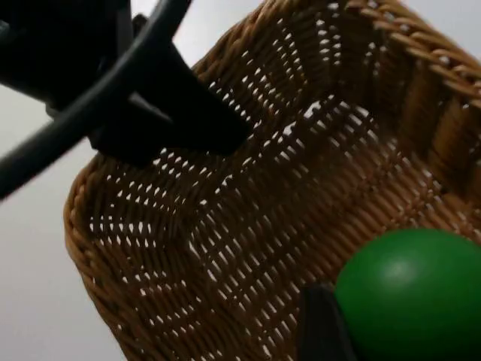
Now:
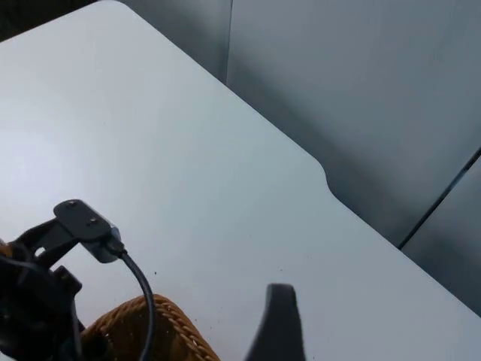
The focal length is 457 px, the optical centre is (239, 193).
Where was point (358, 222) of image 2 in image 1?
out of view
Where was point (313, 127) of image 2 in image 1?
out of view
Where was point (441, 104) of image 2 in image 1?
out of view
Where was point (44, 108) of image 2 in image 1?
out of view
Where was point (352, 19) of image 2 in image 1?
out of view
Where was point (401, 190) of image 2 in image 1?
out of view
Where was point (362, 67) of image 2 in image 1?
out of view
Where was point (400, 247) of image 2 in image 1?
out of view
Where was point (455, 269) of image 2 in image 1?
out of view
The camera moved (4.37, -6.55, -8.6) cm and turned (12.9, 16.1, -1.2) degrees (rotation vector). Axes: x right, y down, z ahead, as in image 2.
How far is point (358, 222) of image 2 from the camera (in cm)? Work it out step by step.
In image 1: out of view, so can't triangulate
Depth ≈ 61.5 cm
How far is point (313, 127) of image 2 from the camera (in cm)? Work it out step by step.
In image 1: out of view, so can't triangulate
Depth ≈ 68.8 cm
